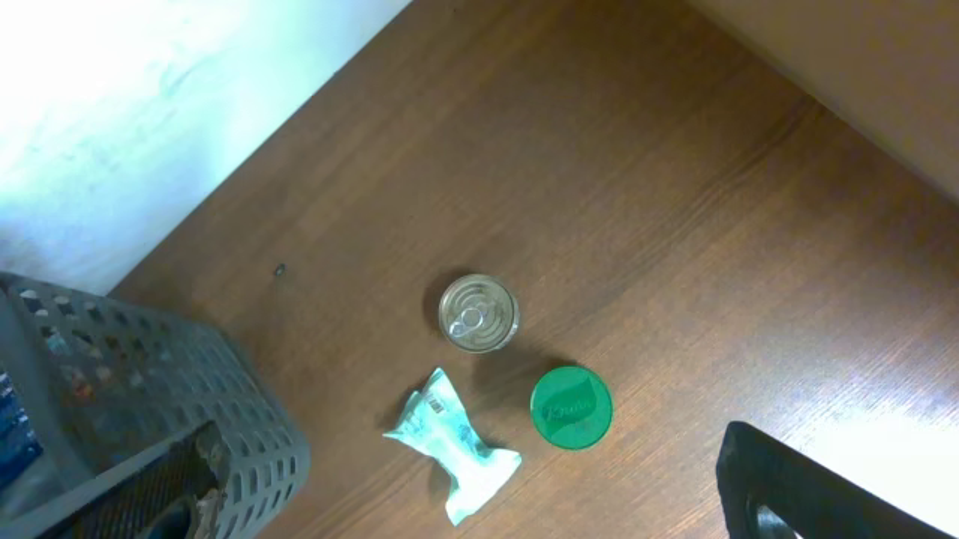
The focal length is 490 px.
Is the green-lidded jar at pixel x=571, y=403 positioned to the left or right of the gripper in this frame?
right
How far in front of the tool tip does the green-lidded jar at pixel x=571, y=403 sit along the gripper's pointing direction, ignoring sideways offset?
about 237 mm
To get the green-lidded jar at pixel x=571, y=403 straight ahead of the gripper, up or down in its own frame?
down
